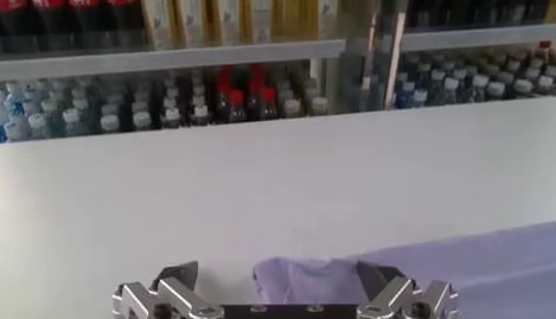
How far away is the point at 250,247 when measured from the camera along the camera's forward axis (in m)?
0.243

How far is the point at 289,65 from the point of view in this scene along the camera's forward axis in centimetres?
113.4

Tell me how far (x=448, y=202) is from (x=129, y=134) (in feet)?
0.910

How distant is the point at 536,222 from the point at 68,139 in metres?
0.381

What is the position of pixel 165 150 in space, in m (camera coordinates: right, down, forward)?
(-0.099, -0.008, 0.340)

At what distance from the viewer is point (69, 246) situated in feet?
0.781

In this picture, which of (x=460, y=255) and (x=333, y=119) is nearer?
(x=460, y=255)

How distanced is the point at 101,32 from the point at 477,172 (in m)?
0.766

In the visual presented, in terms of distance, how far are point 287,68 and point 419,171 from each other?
0.858 metres

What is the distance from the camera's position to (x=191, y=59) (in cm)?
84.0

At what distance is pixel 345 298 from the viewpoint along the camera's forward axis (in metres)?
0.238

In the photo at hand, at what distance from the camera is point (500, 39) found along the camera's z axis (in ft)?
3.236

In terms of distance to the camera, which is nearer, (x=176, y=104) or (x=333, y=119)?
(x=333, y=119)

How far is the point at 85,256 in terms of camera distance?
0.231m

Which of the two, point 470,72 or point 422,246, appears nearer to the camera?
point 422,246

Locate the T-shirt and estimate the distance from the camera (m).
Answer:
(539, 270), 0.233 m

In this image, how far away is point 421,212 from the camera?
0.275 m

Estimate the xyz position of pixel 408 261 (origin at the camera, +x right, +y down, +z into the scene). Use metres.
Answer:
(0.078, 0.061, 0.237)
